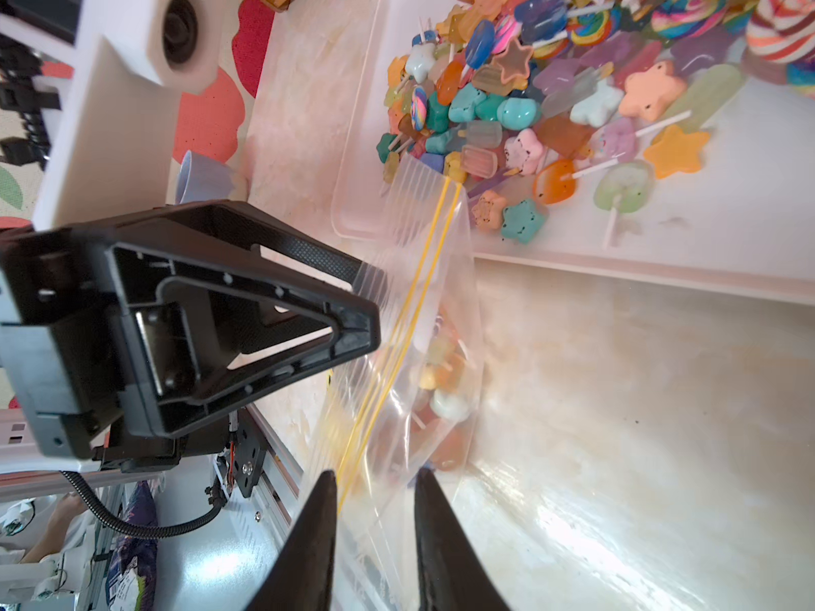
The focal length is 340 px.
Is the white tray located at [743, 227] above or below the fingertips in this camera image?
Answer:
above
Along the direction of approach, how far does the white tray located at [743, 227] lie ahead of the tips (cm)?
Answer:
7
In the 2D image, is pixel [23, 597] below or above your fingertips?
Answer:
below
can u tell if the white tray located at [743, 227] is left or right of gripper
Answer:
right
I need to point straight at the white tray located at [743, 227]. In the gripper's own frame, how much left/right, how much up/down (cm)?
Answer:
right by 15, up by 5
